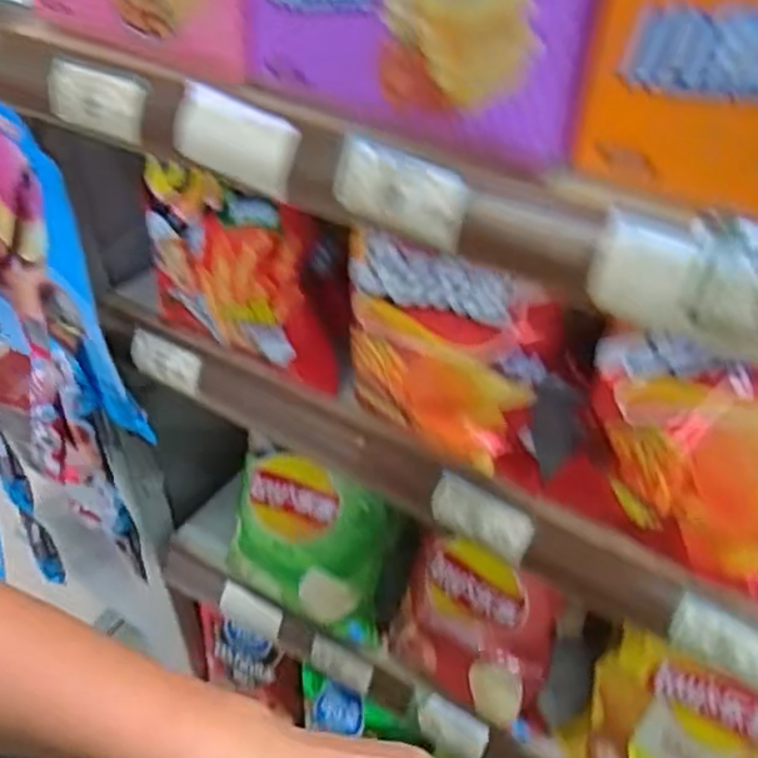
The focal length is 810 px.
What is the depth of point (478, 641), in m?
0.607
